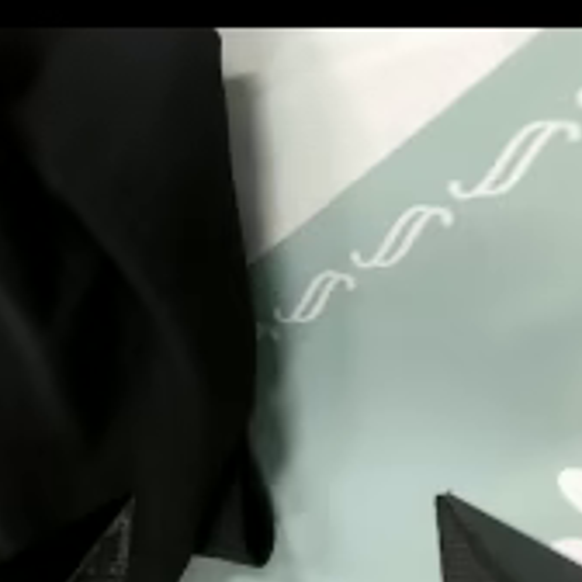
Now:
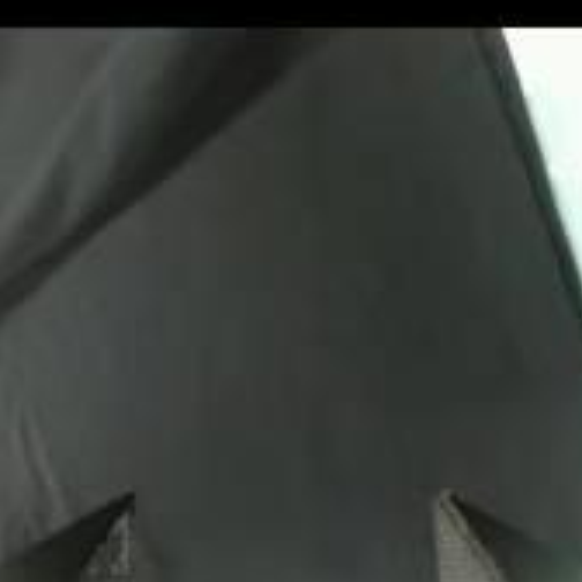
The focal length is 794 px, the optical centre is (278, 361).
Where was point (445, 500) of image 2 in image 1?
on the gripper
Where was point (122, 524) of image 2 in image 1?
on the gripper
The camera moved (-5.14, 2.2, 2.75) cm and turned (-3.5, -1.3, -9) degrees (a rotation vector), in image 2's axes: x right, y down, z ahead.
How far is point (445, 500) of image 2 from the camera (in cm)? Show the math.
Match in image 1: it moves with the camera, so can't triangulate
Estimated depth: about 19.1 cm
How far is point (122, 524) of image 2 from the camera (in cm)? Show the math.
Match in image 1: it moves with the camera, so can't triangulate
Estimated depth: about 18.1 cm
